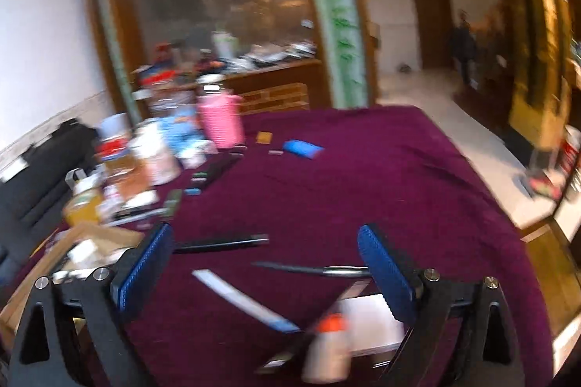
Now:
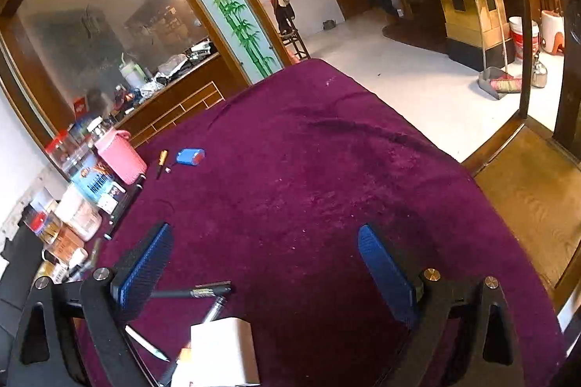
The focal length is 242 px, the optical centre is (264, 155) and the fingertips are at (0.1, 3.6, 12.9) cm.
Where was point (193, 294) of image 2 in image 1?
[325, 272]
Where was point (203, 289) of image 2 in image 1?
[338, 269]
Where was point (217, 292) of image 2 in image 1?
[357, 273]
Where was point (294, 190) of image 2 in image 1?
[412, 213]
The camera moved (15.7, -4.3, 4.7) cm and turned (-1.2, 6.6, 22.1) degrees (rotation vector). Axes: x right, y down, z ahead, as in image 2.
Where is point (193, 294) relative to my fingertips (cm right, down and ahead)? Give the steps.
Match in image 1: (325, 272)
Lens distortion: too large to triangulate
Depth ≈ 20.5 cm
Right of the camera ≈ -7.1 cm
Down from the camera ≈ 13.9 cm
Offset = (right, down, depth) - fingertips = (-7.1, 13.9, 20.5) - (0.1, 3.6, 12.9) = (-7.2, 10.3, 7.6) cm
If I closed now, would that point be between the fingertips? no
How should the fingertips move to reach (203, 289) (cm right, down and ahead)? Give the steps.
Match in image 1: (338, 269)
Lens distortion: too large to triangulate
Depth ≈ 20.4 cm
Right of the camera ≈ -6.0 cm
Down from the camera ≈ 13.0 cm
Offset = (right, down, depth) - fingertips = (-6.0, 13.0, 20.4) - (0.1, 3.6, 12.9) = (-6.1, 9.4, 7.5) cm
If I closed now, would that point be between the fingertips? no
